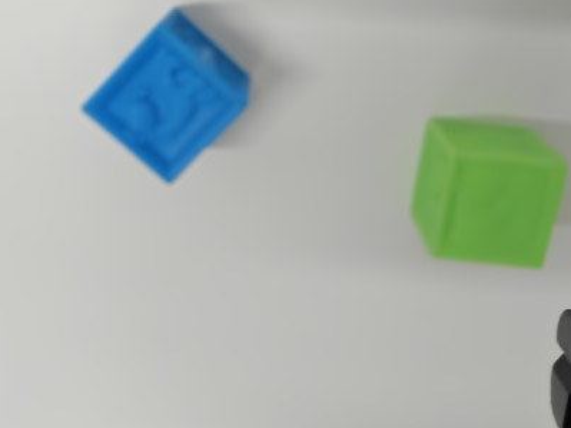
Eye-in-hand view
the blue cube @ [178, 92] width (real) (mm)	67
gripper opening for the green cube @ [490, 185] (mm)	71
